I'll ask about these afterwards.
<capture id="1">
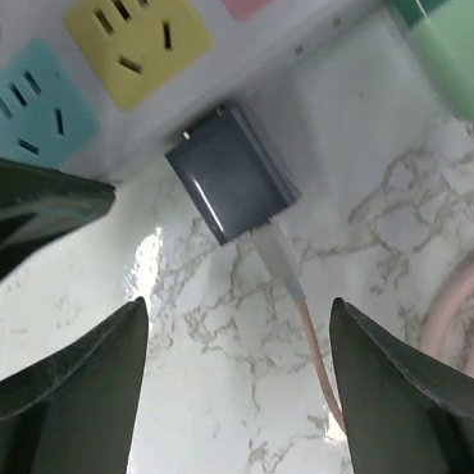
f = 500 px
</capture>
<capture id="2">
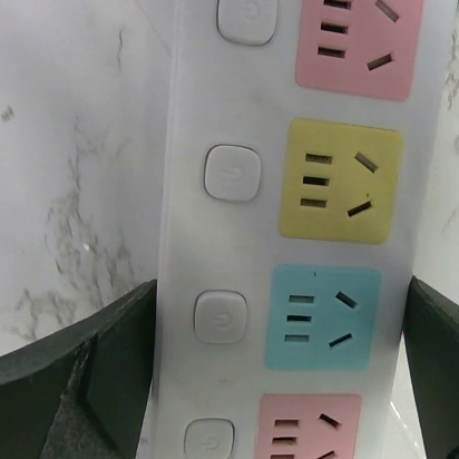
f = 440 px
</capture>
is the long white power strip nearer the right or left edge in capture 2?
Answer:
right
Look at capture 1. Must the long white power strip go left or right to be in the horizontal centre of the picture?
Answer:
right
